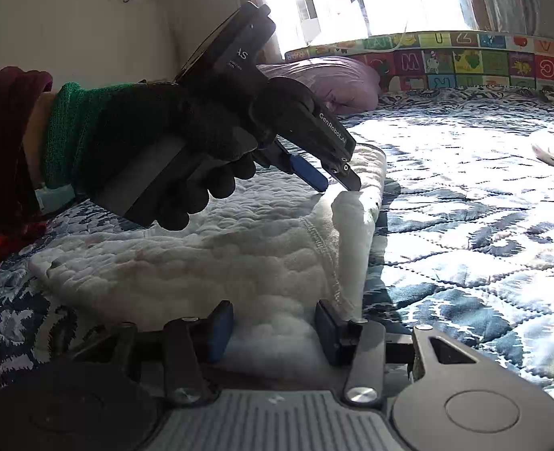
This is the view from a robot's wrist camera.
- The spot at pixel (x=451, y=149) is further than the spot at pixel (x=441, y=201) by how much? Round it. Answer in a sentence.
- Subtracting the depth of the spot at pixel (x=441, y=201) from that of the spot at pixel (x=451, y=149) gives 16 cm.
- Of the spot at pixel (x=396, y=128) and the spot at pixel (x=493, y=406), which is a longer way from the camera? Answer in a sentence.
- Of the spot at pixel (x=396, y=128) and the spot at pixel (x=493, y=406), the camera is farther from the spot at pixel (x=396, y=128).
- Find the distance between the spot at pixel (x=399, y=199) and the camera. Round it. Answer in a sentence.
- The z-distance from the camera to the spot at pixel (x=399, y=199) is 29 cm.
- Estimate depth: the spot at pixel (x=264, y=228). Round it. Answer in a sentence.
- The camera is separated from the spot at pixel (x=264, y=228) by 19 cm.
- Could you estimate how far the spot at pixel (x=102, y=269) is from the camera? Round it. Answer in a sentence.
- From the viewpoint of this photo, the spot at pixel (x=102, y=269) is 19 cm away.
